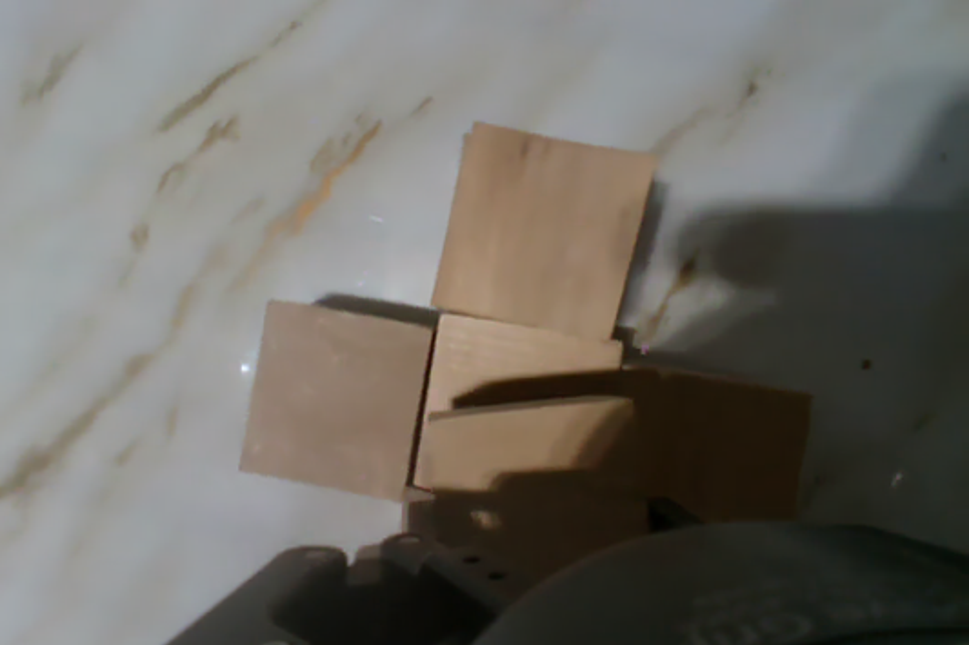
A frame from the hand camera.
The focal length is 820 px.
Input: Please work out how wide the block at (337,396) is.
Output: 5.5 centimeters
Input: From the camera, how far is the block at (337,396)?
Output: 27.4 centimeters
